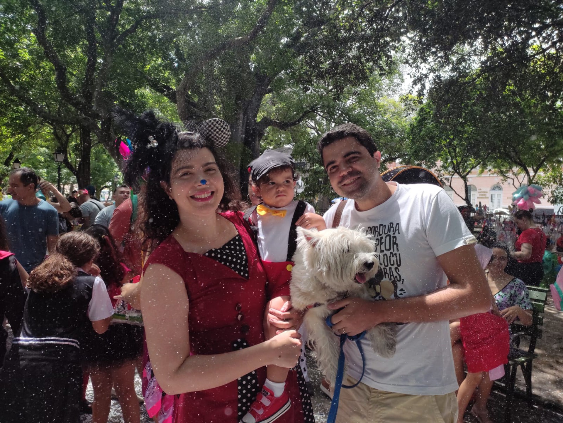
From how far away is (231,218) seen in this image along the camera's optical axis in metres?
2.02

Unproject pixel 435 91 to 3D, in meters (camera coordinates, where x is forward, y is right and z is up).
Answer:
(8.09, 3.61, 2.82)

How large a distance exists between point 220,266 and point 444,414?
51.7 inches

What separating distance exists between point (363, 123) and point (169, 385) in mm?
13756

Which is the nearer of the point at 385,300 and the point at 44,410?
the point at 385,300

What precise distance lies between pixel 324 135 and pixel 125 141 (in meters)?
1.09

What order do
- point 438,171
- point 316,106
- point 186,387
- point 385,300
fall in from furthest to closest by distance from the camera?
1. point 438,171
2. point 316,106
3. point 385,300
4. point 186,387

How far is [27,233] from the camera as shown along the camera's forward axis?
4.84 metres

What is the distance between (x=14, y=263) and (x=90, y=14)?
383 inches

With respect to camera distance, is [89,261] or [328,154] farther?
[89,261]

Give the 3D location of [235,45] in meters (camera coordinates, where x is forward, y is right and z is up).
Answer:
(9.23, -1.23, 4.45)

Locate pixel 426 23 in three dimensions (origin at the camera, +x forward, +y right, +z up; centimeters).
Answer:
(687, 289, 375)

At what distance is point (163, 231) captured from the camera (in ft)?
5.75

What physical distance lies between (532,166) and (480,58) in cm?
1870

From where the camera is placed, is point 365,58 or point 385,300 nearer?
point 385,300

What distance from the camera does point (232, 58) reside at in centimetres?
948

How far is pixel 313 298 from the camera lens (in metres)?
1.67

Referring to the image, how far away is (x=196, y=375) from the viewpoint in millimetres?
1326

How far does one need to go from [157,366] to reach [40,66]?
12094 millimetres

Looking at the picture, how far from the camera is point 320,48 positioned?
7.88 m

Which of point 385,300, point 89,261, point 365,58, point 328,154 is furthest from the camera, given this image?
point 365,58

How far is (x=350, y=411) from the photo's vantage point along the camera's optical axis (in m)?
1.88

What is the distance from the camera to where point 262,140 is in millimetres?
16188
